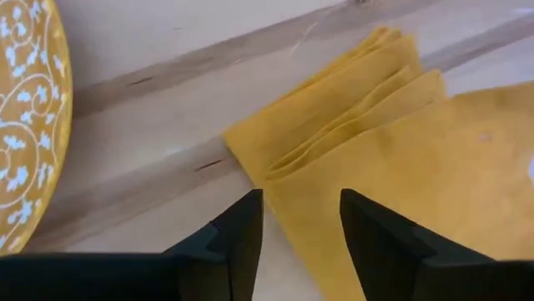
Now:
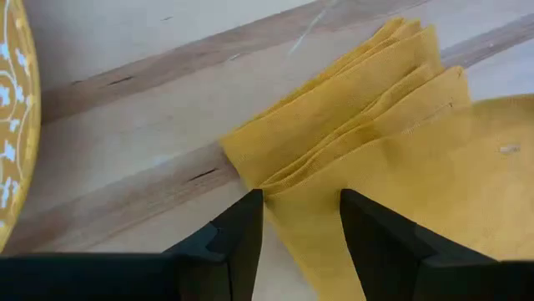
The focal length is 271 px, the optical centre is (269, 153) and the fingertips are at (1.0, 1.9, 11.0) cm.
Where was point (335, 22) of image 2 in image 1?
[326, 32]
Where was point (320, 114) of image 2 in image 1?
[313, 110]
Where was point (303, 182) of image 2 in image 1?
[298, 171]
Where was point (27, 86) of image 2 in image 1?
[62, 85]
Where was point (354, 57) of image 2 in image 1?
[342, 61]
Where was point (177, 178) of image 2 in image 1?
[186, 167]
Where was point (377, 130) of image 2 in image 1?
[364, 125]
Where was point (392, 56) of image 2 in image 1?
[376, 61]
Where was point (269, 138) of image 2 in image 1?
[268, 131]
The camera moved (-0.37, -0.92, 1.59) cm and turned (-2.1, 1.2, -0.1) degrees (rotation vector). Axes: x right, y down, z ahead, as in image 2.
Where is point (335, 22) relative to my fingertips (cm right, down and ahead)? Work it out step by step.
Match in image 1: (326, 32)
Lens distortion: small
With the camera's turn undone = (326, 32) rotated by (2.1, -1.2, 0.1) degrees = (321, 21)
Disparity in x = 321 - 335 = -14 px
Pixels from centre = 321 - 269 = 52 px
Depth = (focal length · move right - pixels from centre · move ahead) / disparity = (271 · (-0.37) - 52 · 1.59) / (-14) = (-100.27 - 82.68) / (-14) = -182.95 / (-14) = 13.1 cm
Right of the camera = (x - centre x) · depth / focal length = (335 - 269) · 13.1 / 271 = 3.2 cm
Down from the camera = (y - centre y) · depth / focal length = (22 - 153) · 13.1 / 271 = -6.3 cm
Offset = (right, down, depth) - fingertips = (3.2, -6.3, 13.1) - (1.0, 1.9, 11.0) = (2.2, -8.2, 2.1) cm
Would the fingertips close on that exact spot? no
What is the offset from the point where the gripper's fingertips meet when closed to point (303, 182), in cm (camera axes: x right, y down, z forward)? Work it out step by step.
Match in image 1: (298, 171)
Lens distortion: small
With the camera's turn undone = (298, 171) rotated by (2.1, -1.2, 0.1) degrees = (292, 161)
Disparity in y = 161 - 182 = -21 px
Pixels from centre = 161 - 153 = 8 px
Depth = (focal length · move down - pixels from centre · move ahead) / disparity = (271 · (-0.92) - 8 · 1.59) / (-21) = (-249.32 - 12.72) / (-21) = -262.04 / (-21) = 12.5 cm
Right of the camera = (x - centre x) · depth / focal length = (303 - 269) · 12.5 / 271 = 1.6 cm
Down from the camera = (y - centre y) · depth / focal length = (182 - 153) · 12.5 / 271 = 1.3 cm
Offset = (right, down, depth) - fingertips = (1.6, 1.3, 12.5) - (1.0, 1.9, 11.0) = (0.6, -0.6, 1.5) cm
Would the fingertips close on that exact spot? no
